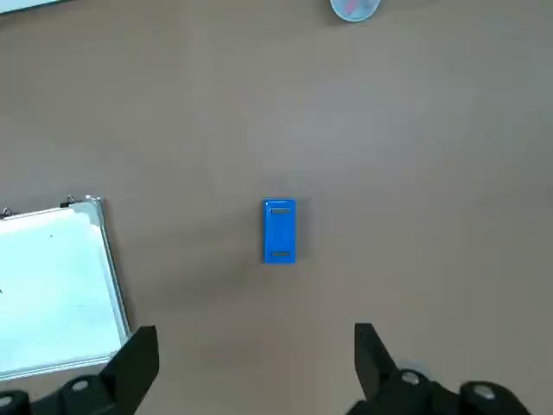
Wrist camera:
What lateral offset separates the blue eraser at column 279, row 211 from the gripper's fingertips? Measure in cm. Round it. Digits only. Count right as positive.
+1

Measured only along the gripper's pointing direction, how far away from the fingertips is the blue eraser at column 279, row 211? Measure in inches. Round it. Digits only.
16

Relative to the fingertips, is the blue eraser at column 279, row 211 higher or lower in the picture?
higher

